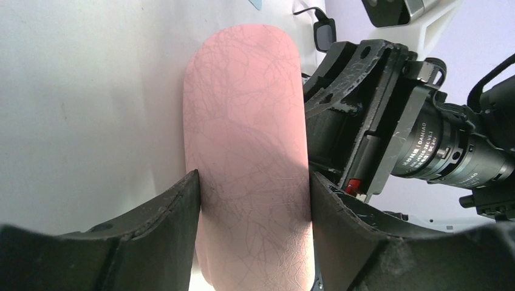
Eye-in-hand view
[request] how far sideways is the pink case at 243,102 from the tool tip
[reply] Looks like 0.6 cm left.
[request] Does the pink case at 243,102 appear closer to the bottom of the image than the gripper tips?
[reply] No.
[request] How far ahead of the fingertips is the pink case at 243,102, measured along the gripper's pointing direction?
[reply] 1.9 cm along the approach axis.
